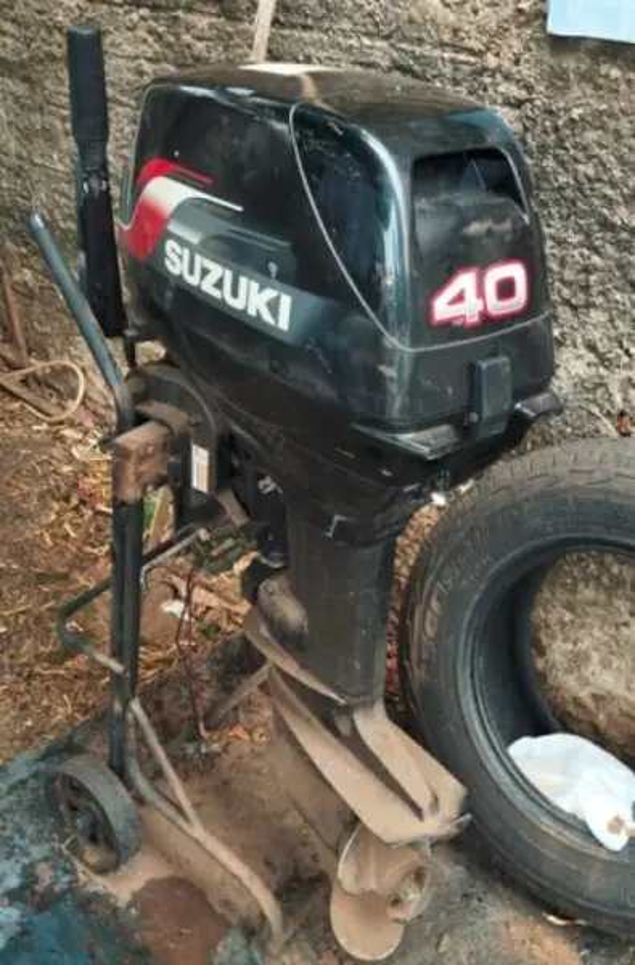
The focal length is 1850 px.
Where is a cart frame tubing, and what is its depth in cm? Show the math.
Position in the image: (124, 587)
Opposite edges: (40, 214), (272, 948)
Apparent size = √((272 - 40)² + (948 - 214)²) = 770 px
True size ≈ 104.7 cm
Depth = focal length × true size / apparent size = 1850 × 104.7 / 770 = 251.6 cm
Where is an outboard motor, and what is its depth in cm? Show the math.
Position in the image: (307, 401)
Opposite edges: (288, 66), (352, 954)
Apparent size = √((352 - 288)² + (954 - 66)²) = 890 px
True size ≈ 107.0 cm
Depth = focal length × true size / apparent size = 1850 × 107.0 / 890 = 222.4 cm
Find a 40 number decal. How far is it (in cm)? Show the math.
Position in the image: (481, 295)
Opposite edges: (430, 312), (528, 279)
Apparent size = √((528 - 430)² + (312 - 279)²) = 103 px
True size ≈ 12.0 cm
Depth = focal length × true size / apparent size = 1850 × 12.0 / 103 = 215.5 cm
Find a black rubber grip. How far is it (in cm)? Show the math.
Position in the image: (87, 86)
Opposite edges: (82, 26), (90, 143)
Apparent size = √((90 - 82)² + (143 - 26)²) = 117 px
True size ≈ 15.1 cm
Depth = focal length × true size / apparent size = 1850 × 15.1 / 117 = 238.8 cm
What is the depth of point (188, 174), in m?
2.245
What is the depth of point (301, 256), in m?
2.117
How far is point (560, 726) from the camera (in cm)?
296.7
